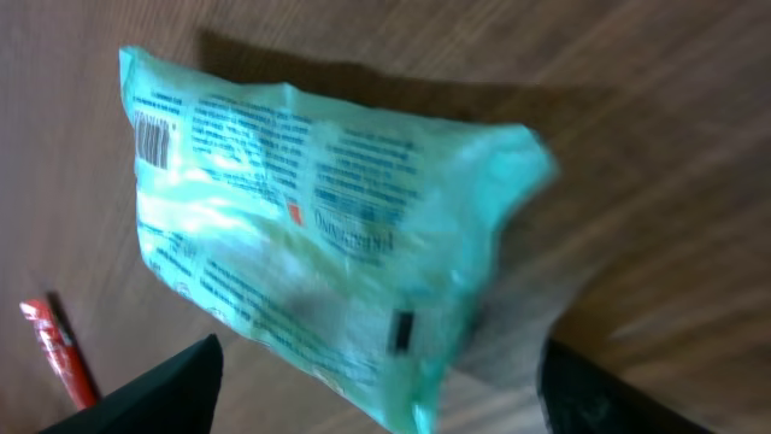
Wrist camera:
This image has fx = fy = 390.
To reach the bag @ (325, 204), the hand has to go left.
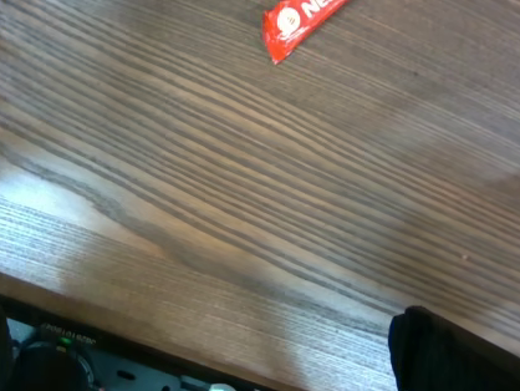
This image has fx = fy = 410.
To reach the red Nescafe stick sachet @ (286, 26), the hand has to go right.
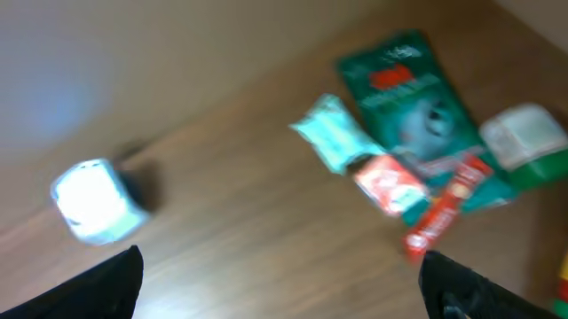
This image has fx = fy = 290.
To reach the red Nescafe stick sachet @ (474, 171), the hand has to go right.
